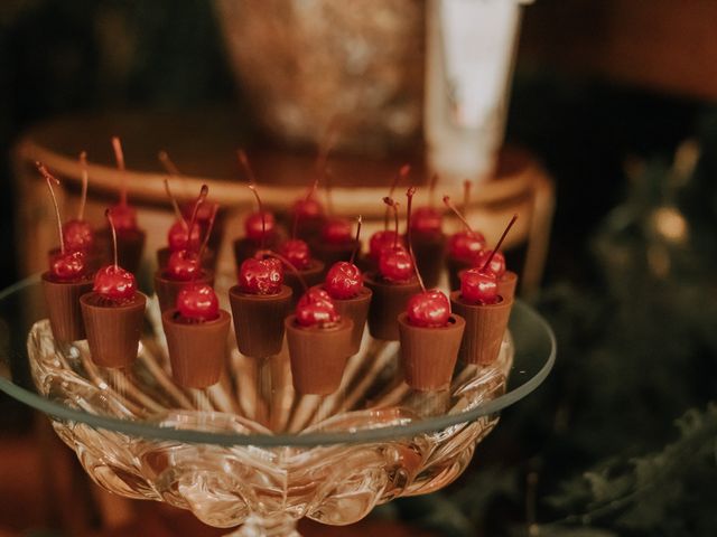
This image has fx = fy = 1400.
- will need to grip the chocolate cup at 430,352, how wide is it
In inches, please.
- approximately 1.0 inches
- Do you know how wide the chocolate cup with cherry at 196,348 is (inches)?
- approximately 1.2 inches
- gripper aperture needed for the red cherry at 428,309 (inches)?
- approximately 0.8 inches
